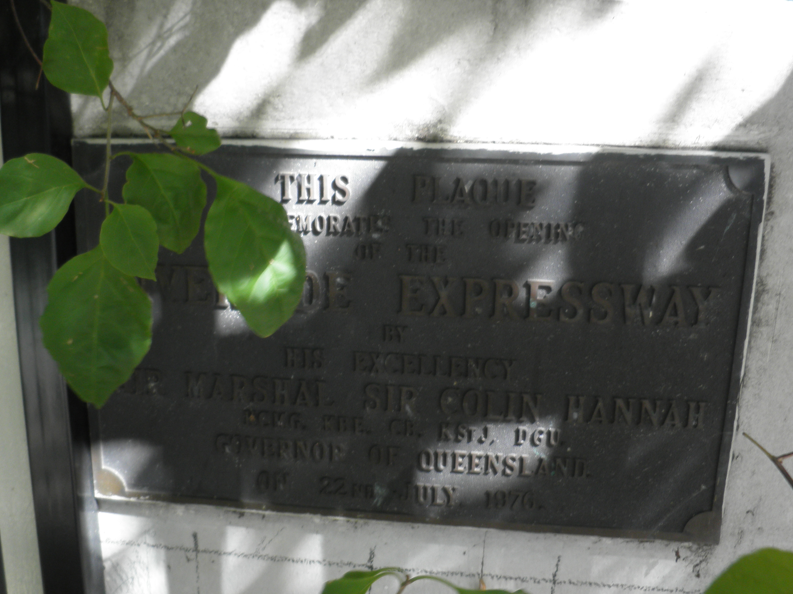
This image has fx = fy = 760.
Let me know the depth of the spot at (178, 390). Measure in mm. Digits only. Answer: 749
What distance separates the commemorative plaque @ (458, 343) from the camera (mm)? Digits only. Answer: 714
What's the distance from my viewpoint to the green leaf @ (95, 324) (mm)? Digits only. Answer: 433
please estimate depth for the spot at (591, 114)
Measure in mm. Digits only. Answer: 672
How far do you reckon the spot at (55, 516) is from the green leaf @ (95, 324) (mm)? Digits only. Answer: 422
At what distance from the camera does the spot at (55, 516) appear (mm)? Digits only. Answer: 764
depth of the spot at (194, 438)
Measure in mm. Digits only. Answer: 757
